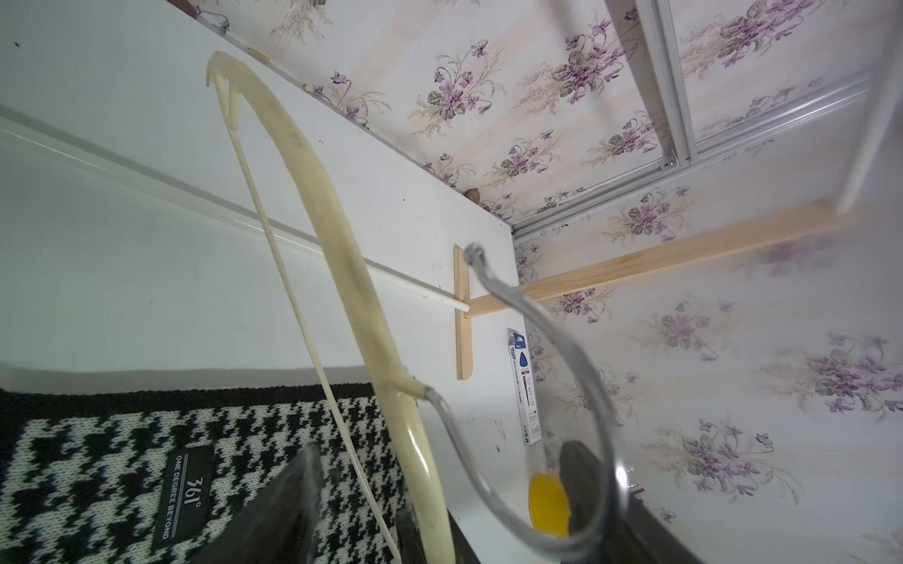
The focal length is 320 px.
In this picture, the black-and-white houndstooth scarf at (x=86, y=449) is left of the gripper or right?
Answer:
left
Sideways distance, fingertips to the silver hook at (x=584, y=543)? Roughly is fine.
Answer:
right: 3 centimetres
Along the approach direction, how far is the black-and-white houndstooth scarf at (x=86, y=449) past the fingertips? Roughly is fine.
Answer:
7 centimetres
